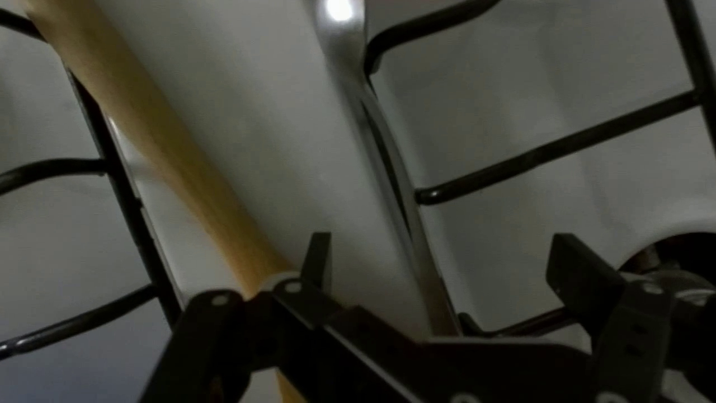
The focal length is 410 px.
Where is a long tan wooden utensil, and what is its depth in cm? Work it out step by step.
Pixel: (164, 151)
Endpoints: (137, 151), (180, 118)
Size in pixels = √((180 - 137)² + (151 - 118)²) = 54 px
True size ≈ 2.1 cm
Distance from the camera = focal length · true size / size in pixels = 410 · 2.1 / 54 = 15.9 cm
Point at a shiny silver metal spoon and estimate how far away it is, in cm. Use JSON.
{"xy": [402, 174], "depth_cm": 17.9}
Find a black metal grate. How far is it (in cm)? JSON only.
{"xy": [559, 148], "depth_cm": 15.4}
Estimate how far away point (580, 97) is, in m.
0.198
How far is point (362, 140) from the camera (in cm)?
17.6
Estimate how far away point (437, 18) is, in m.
0.146
